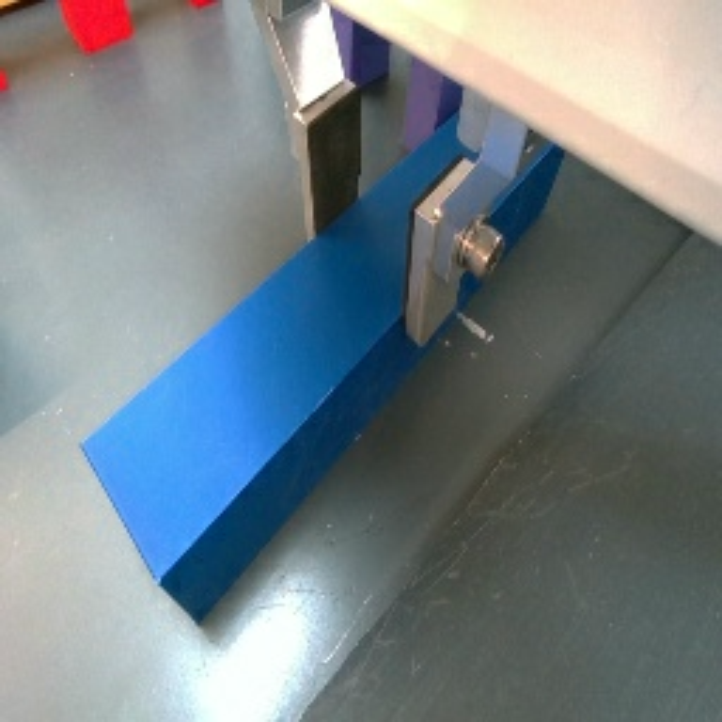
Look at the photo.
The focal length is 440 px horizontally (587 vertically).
Input: farther from camera: the grey tabletop located at (537, 540) or the spot at pixel (210, 201)?
Output: the spot at pixel (210, 201)
Input: farther from camera: the spot at pixel (415, 407) or the spot at pixel (469, 255)?
Output: the spot at pixel (415, 407)
Input: farther from camera: the spot at pixel (593, 351) or the spot at pixel (480, 624)?
Output: the spot at pixel (593, 351)
Input: What distance is the spot at pixel (294, 128) from the camera at?
Output: 5.2 inches
Input: Give me the depth of the spot at pixel (576, 444).
Output: 5.3 inches
Input: How far are the spot at pixel (480, 624) and the grey tabletop located at (537, 540) from each other?
Output: 0.9 inches
Input: What distance separates the spot at pixel (415, 407) from the spot at pixel (576, 444)?
Output: 2.1 inches
